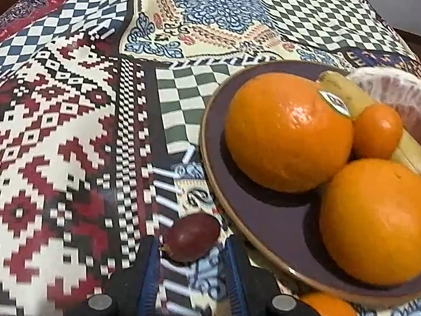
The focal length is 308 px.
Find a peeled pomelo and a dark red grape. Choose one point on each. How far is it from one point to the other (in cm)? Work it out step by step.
Peeled pomelo: pixel (412, 111), depth ≈ 17.1 cm
Dark red grape: pixel (193, 231), depth ≈ 12.6 cm
Offset across the image ≈ 16.5 cm
Depth offset = 17.1 - 12.6 = 4.5 cm
Straight-line distance = √(offset across the image² + depth offset²) = √(16.5² + 4.5²) = 17.1 cm
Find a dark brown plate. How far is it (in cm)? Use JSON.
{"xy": [272, 224], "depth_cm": 14.2}
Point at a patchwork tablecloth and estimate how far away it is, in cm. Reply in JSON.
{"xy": [19, 155], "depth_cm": 13.7}
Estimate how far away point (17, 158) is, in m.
0.14
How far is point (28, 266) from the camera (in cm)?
10.7
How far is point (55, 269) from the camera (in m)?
0.11
